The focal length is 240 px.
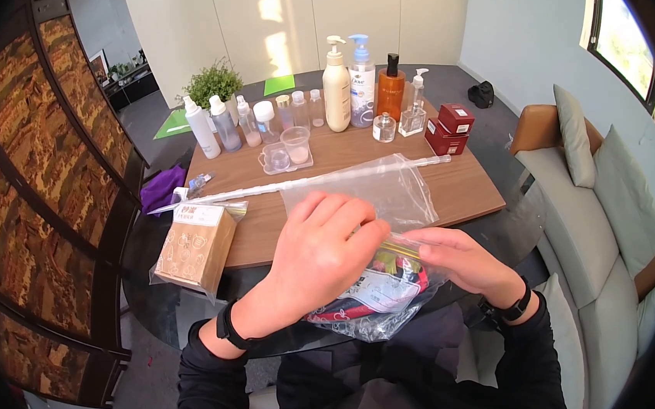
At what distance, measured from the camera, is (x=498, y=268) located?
20.4 cm

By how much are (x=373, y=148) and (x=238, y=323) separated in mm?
471

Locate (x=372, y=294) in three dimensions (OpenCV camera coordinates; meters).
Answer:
(0.049, 0.099, 0.244)

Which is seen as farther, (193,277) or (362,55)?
(362,55)

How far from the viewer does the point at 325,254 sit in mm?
174

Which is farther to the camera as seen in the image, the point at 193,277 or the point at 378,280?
the point at 193,277

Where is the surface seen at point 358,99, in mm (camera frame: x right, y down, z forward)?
(77, -249, 523)

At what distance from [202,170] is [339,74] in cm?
41.1

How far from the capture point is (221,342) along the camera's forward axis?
9.08 inches

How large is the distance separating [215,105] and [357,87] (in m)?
0.334

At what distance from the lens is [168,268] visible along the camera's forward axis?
13.13 inches

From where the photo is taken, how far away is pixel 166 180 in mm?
511

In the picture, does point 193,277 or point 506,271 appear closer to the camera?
point 506,271

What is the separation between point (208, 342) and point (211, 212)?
0.245 m

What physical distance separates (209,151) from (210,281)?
355 millimetres

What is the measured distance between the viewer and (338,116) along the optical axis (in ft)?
1.785

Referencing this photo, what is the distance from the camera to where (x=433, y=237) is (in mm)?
232

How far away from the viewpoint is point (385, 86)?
1.716 feet

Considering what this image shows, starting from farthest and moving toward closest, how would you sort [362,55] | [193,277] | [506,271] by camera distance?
[362,55], [193,277], [506,271]

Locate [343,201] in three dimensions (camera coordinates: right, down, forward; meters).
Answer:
(0.014, -0.002, 0.195)

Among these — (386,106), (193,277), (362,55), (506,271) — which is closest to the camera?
(506,271)

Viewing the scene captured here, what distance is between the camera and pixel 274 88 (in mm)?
2083

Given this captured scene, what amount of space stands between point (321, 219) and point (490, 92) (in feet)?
7.429
